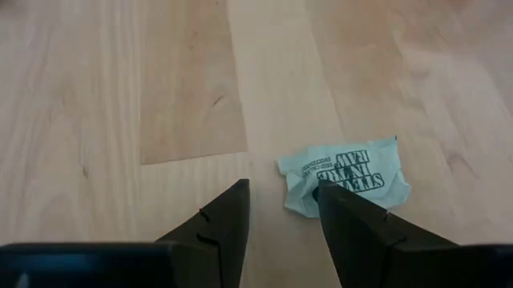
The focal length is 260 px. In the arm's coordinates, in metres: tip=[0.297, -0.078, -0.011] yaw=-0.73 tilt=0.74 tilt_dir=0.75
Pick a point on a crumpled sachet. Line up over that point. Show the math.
Crumpled sachet: pixel (300, 196)
Where the gripper would land: (281, 190)
Offset right in the picture ≈ 0.008 m
Offset up in the picture ≈ -0.003 m
Picture right, in the arm's axes = (cos(yaw), sin(yaw)) = (cos(-0.73), sin(-0.73)) = (0.745, -0.667)
Picture up, in the arm's axes = (-sin(yaw), cos(yaw)) = (0.667, 0.745)
Move = offset right * picture right + offset up * picture up = 0.008 * (0.745, -0.667) + (-0.003) * (0.667, 0.745) = (0.004, -0.008) m
Goal = tip + move = (0.297, -0.078) + (0.004, -0.008) = (0.301, -0.086) m
Length of the move = sqrt(0.004^2 + (-0.008)^2) = 0.009 m
Lined up already (within 0.02 m)? 0.009 < 0.02, so yes
